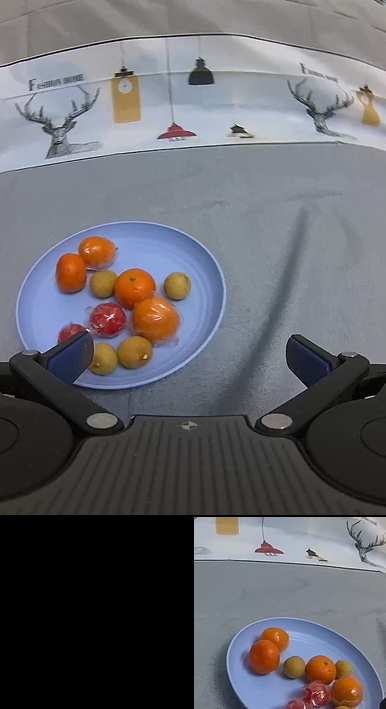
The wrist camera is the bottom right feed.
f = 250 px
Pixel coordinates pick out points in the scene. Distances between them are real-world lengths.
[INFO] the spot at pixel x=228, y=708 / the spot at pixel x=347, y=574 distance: 53 centimetres
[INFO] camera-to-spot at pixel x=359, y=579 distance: 67 centimetres
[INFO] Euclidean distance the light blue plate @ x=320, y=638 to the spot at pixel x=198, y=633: 17 centimetres
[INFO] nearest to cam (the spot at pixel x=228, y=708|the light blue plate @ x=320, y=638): the spot at pixel x=228, y=708
